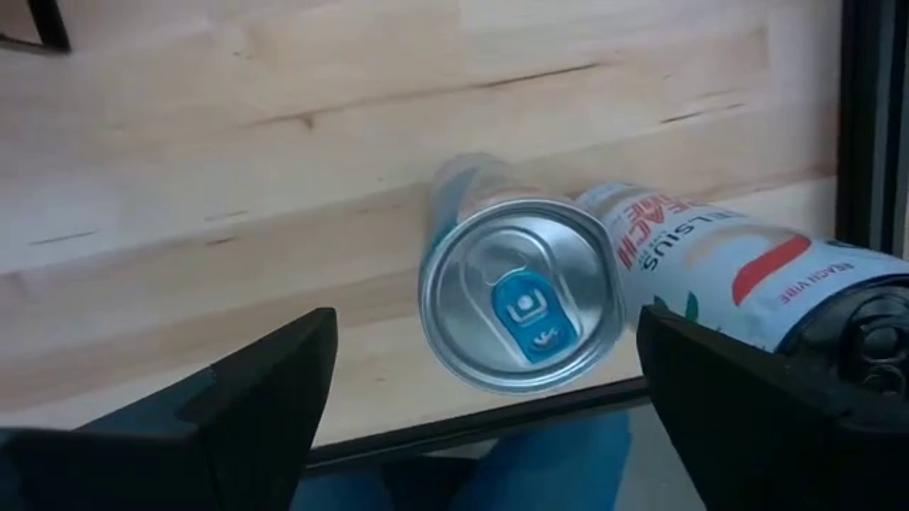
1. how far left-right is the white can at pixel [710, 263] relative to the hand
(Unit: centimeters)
6.7 centimeters right
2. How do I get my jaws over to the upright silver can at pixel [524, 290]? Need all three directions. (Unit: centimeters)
0.8 centimeters right; 0.6 centimeters up; 1.1 centimeters forward
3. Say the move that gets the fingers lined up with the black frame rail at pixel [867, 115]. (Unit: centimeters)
19.9 centimeters right; 4.1 centimeters up
